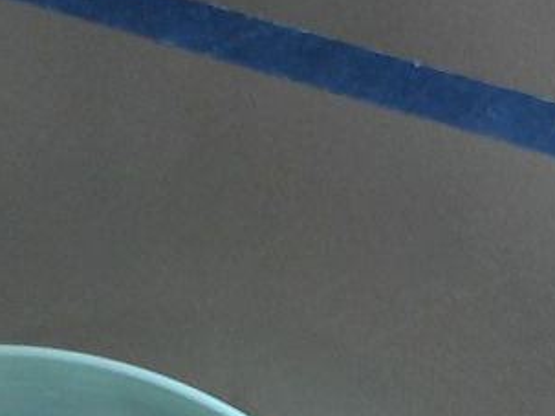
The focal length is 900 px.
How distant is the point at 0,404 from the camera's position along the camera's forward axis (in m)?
0.198

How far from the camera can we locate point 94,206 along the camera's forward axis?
20.0 centimetres

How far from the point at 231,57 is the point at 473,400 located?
8.6cm

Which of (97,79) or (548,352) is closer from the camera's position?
(548,352)

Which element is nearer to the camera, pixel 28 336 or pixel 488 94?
pixel 488 94

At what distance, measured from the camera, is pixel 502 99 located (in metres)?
0.175

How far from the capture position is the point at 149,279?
0.197 m

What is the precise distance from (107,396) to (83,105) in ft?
0.200

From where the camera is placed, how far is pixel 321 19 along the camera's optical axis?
0.610ft

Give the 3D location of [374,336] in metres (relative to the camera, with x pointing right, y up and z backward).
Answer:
(0.020, -0.026, -0.182)

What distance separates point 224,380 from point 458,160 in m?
0.067

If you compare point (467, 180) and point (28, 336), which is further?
point (28, 336)

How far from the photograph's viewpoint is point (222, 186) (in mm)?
191

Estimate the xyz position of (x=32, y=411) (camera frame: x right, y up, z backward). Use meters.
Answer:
(-0.049, -0.042, -0.196)

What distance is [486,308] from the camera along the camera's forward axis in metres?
0.175

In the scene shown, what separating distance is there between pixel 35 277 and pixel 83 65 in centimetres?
4.7

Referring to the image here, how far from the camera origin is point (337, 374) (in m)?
0.184

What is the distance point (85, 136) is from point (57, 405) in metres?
0.056

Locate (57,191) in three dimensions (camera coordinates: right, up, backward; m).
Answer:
(-0.046, 0.004, -0.203)

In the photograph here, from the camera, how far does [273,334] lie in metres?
0.189

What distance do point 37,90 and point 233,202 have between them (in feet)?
0.162
